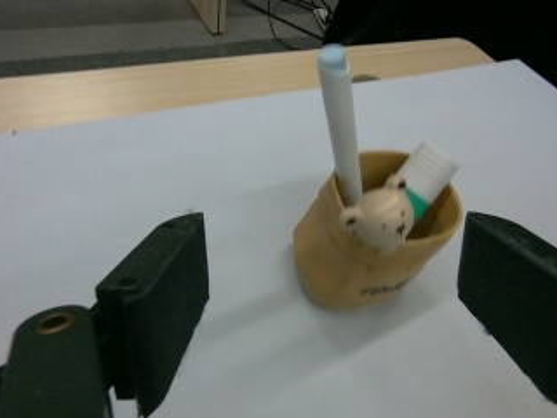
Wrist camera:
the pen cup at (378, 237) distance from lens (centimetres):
16.5
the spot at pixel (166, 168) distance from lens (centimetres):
29.2
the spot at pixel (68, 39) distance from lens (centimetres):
148.6
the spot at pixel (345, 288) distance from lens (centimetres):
21.1
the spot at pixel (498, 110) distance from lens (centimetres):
41.9
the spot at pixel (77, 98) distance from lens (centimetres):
35.1
